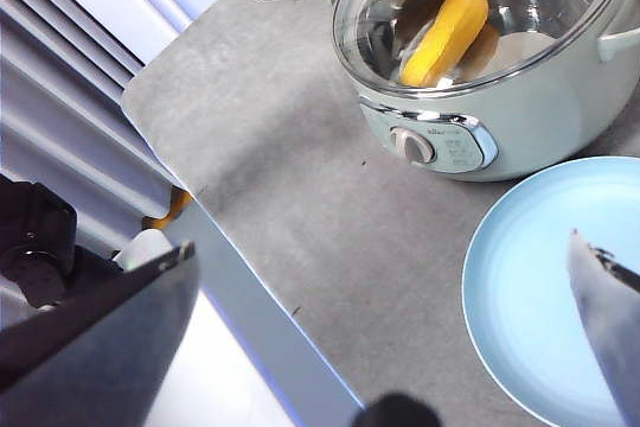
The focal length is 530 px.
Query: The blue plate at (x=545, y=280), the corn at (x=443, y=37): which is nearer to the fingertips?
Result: the blue plate
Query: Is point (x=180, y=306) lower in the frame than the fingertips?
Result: yes
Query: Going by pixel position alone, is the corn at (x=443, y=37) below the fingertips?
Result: no
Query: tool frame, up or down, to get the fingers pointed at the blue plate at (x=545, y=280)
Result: down
